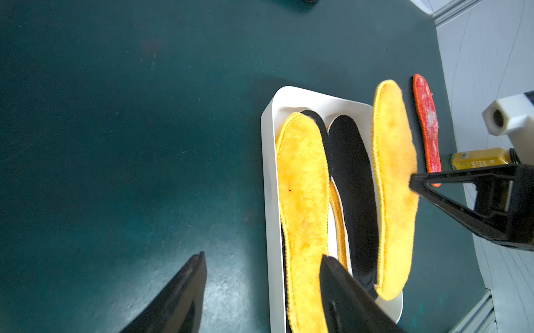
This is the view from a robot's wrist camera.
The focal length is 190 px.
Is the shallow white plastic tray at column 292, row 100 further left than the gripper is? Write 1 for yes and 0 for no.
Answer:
0
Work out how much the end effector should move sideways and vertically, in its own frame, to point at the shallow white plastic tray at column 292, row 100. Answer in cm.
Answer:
Right: 3.2 centimetres; up: 5.0 centimetres.
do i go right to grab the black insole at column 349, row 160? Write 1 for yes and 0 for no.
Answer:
1
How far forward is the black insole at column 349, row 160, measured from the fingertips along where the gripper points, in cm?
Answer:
Roughly 16.2 centimetres.
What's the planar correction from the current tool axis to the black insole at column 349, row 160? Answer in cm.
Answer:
Right: 11.3 centimetres; down: 2.3 centimetres.
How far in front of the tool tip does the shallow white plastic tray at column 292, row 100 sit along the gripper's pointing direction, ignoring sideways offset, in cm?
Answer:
Roughly 16.2 centimetres.
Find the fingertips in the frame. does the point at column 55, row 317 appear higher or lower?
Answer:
Lower.
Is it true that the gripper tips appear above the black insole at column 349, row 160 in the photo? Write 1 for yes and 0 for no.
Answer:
0.
